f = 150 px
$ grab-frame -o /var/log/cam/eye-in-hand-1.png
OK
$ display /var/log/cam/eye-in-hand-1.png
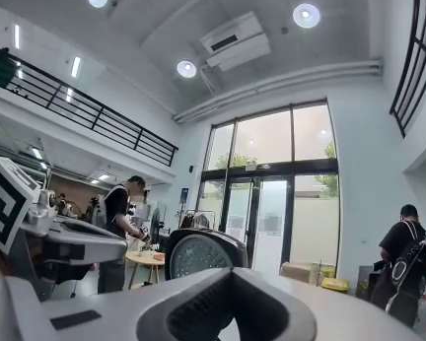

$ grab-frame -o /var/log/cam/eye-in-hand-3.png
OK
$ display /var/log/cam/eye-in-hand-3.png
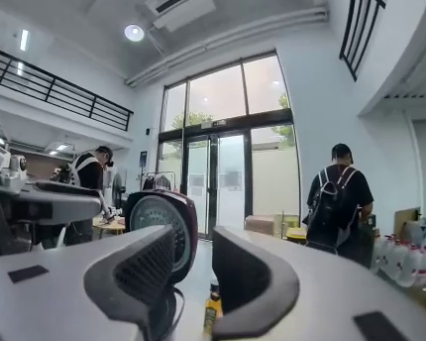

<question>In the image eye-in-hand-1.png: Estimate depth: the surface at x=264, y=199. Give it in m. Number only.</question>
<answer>3.04</answer>
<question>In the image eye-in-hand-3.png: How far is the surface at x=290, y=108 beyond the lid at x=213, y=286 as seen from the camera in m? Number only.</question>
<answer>2.30</answer>
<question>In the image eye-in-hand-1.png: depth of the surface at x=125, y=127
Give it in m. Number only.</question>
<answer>4.01</answer>
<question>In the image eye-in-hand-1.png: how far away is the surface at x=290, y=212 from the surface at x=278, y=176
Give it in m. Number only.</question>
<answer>0.83</answer>
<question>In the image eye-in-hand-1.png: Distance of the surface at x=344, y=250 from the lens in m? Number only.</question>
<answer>1.56</answer>
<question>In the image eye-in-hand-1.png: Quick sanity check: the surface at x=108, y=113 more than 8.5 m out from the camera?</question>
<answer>No.</answer>
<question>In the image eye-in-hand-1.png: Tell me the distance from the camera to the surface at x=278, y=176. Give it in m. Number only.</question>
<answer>3.05</answer>
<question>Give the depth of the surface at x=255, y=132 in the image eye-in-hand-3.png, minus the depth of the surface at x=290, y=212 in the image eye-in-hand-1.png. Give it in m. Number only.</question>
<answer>0.49</answer>
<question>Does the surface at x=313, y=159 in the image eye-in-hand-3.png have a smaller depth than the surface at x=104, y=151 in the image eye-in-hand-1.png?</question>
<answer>Yes.</answer>
